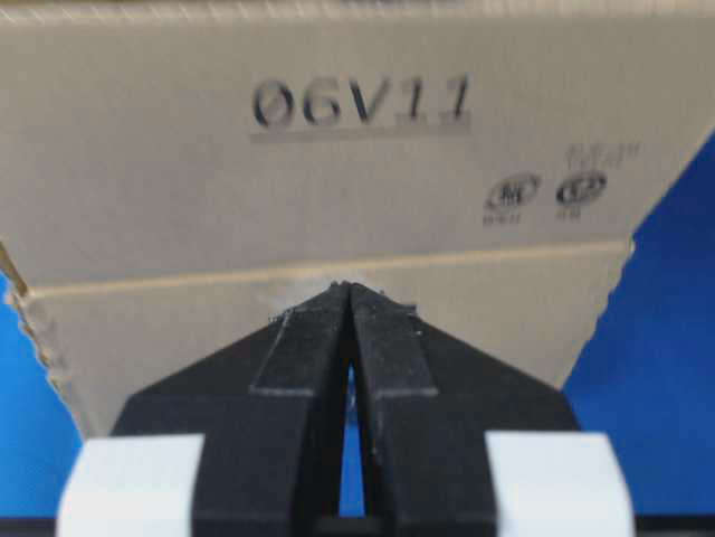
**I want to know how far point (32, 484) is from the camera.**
Point (32, 484) is at a depth of 0.303 m.

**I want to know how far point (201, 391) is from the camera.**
Point (201, 391) is at a depth of 0.098 m.

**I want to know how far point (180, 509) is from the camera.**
Point (180, 509) is at a depth of 0.077 m.

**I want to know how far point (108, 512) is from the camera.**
Point (108, 512) is at a depth of 0.077 m.

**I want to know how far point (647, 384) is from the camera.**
Point (647, 384) is at a depth of 0.363 m.

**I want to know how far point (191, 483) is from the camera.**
Point (191, 483) is at a depth of 0.078 m.

